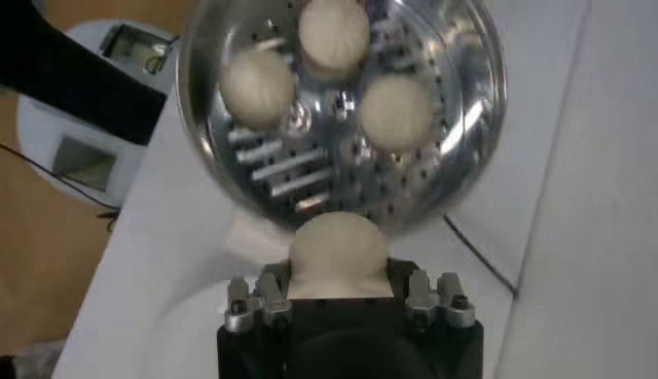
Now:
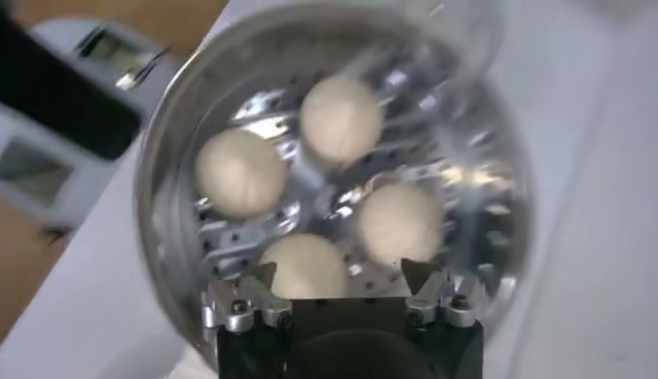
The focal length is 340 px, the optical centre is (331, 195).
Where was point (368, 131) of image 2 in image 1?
[356, 32]
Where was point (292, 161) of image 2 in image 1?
[298, 76]
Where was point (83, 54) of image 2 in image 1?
[106, 54]
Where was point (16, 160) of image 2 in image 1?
[72, 152]
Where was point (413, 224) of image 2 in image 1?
[404, 101]
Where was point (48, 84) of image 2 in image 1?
[85, 78]
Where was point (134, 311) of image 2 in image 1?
[190, 236]
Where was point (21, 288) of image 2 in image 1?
[92, 270]
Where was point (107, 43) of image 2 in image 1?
[125, 40]
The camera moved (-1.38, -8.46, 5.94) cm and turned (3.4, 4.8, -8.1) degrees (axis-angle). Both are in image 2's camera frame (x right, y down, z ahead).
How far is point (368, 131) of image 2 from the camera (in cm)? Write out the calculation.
Match in image 1: (356, 32)
Lens distortion: small
Corrected for the turn = (356, 32) rotated by (-3.4, -4.8, 8.1) degrees = (348, 60)
Disparity in y = 60 - 131 = -71 px
Pixels from centre = 60 - 195 = -135 px
Depth = (focal length × move down - pixels from centre × move ahead) / disparity = (340 × (-8.46) - (-135) × 5.94) / (-71) = (-2876.4 - (-801.9)) / (-71) = -2074.5 / (-71) = 29.2 cm
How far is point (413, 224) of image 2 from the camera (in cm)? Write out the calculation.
Match in image 1: (404, 101)
Lens distortion: small
Corrected for the turn = (404, 101) rotated by (-3.4, -4.8, 8.1) degrees = (385, 132)
Disparity in y = 132 - 224 = -92 px
Pixels from centre = 132 - 195 = -63 px
Depth = (focal length × move down - pixels from centre × move ahead) / disparity = (340 × (-8.46) - (-63) × 5.94) / (-92) = (-2876.4 - (-374.22)) / (-92) = -2502.18 / (-92) = 27.2 cm
